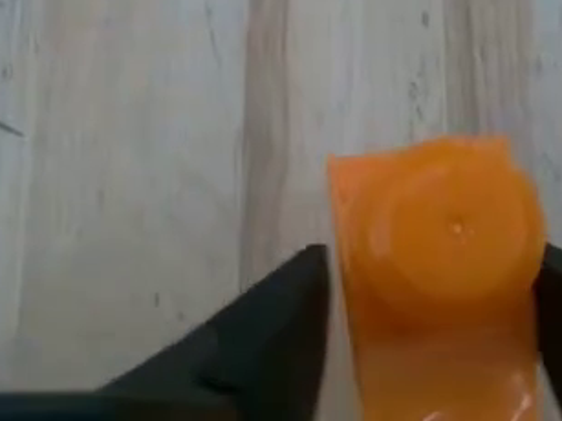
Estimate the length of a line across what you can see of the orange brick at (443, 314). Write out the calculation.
Real span ≈ 2.9 cm
Edges: (345, 325), (534, 304)
Span in the image = √((534 − 345)² + (325 − 304)²) = 190 px
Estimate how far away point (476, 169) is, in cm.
8.5
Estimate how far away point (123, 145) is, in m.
0.132
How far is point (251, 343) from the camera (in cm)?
6.8
